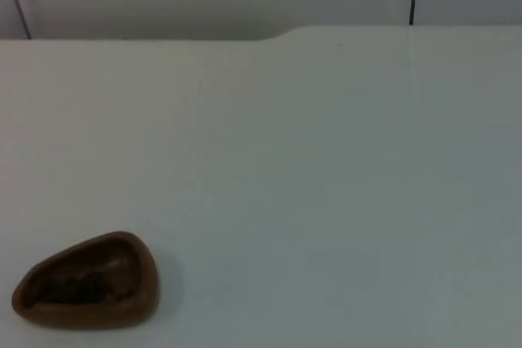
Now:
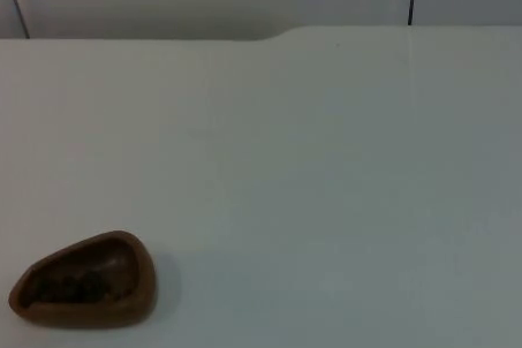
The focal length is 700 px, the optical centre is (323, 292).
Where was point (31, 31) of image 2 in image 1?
[32, 32]
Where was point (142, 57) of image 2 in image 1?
[143, 57]
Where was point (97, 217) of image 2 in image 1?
[99, 217]
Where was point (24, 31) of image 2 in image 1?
[26, 32]
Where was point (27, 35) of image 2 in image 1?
[28, 35]
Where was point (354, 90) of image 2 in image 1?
[355, 90]
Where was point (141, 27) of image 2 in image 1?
[142, 27]
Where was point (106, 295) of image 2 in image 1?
[109, 296]
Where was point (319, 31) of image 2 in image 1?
[321, 31]
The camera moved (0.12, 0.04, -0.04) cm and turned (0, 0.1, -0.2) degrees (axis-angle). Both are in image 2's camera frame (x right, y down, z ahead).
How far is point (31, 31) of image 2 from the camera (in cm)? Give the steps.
In image 1: (32, 32)
Lens distortion: small
Corrected for the turn = (32, 32) rotated by (0, -0.1, 0.2) degrees = (31, 31)
Shift in x = 31 - 31 = 0 px, too small to triangulate
Estimated depth ~ 73.5 cm
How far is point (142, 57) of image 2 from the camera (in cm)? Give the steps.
In image 1: (143, 57)
Lens distortion: small
Corrected for the turn = (143, 57) rotated by (0, -0.1, 0.2) degrees = (143, 56)
Shift in x = 143 - 142 = 1 px, too small to triangulate
Estimated depth ~ 69.3 cm
